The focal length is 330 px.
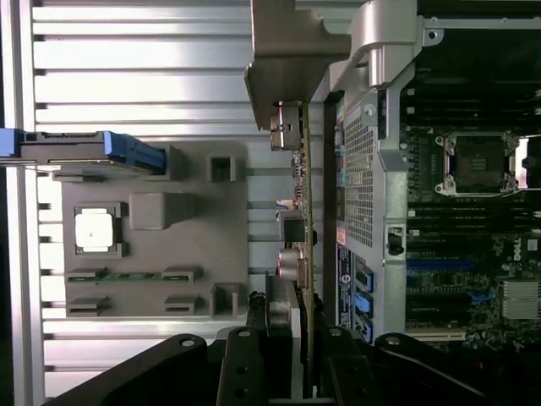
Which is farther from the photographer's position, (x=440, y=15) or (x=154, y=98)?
(x=154, y=98)

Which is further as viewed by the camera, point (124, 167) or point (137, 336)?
point (137, 336)

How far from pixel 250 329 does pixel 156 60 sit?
0.377 m

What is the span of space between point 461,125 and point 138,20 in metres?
0.398

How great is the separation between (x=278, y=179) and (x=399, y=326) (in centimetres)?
21.7

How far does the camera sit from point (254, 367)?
8.5 cm

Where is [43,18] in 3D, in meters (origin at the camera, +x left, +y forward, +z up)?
(0.270, 0.393, 0.225)

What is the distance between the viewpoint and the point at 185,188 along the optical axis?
1.290ft

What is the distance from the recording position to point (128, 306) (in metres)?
0.395

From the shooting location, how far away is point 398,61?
0.232 meters

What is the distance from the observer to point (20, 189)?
0.397m

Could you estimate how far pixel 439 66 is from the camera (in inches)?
12.84

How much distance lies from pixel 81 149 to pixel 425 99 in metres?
0.351

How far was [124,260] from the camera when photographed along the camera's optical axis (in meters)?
0.394

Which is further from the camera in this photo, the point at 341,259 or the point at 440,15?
the point at 341,259

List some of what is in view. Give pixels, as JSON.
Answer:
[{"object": "gpu", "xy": [306, 204]}]

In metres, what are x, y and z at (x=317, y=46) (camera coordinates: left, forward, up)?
(-0.012, 0.086, 0.042)

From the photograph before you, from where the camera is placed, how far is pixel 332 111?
14.95 inches
